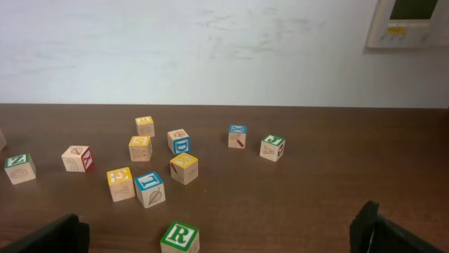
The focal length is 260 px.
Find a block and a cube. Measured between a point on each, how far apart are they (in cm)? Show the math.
Block: at (180, 243), depth ≈ 25.1 cm
Cube: at (183, 164), depth ≈ 36.4 cm
Gap across the image ≈ 6.6 cm
Depth gap = 36.4 − 25.1 = 11.3 cm
Distance = √(gap across the image² + depth gap²) = √(6.6² + 11.3²) = 13.1 cm
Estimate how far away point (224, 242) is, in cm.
28.7
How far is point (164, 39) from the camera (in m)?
0.55
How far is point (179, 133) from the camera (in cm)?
43.6
